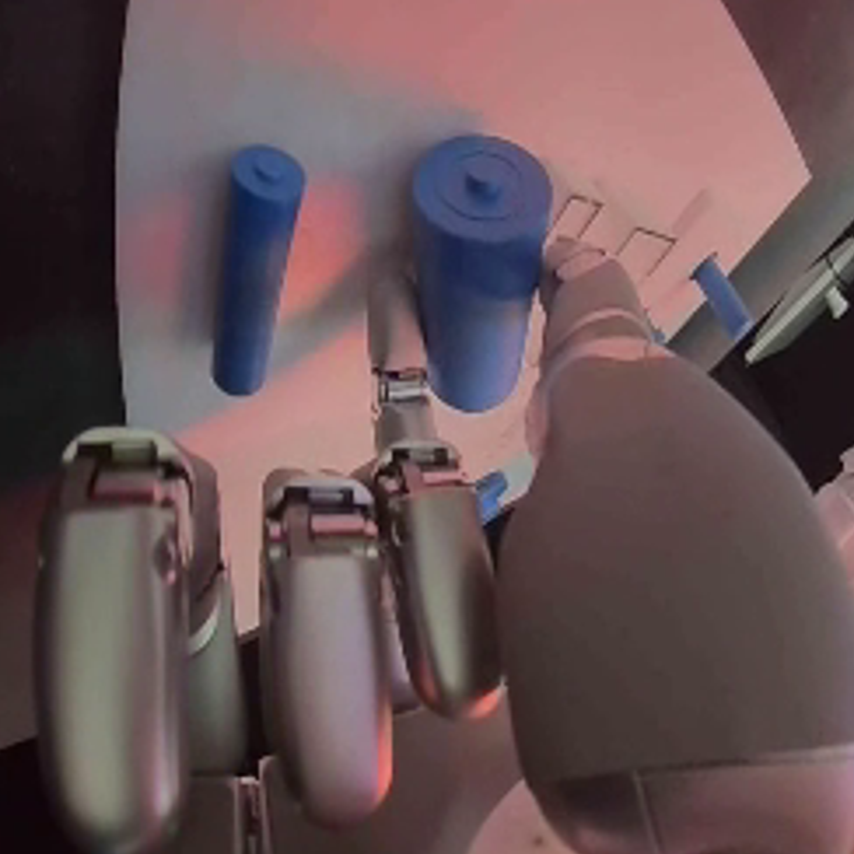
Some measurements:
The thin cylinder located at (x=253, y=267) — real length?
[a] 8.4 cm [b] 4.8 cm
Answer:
[b]
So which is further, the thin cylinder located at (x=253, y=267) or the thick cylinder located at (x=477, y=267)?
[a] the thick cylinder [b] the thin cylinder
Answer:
[a]
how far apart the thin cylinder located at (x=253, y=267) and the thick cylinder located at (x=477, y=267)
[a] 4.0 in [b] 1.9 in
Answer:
[b]
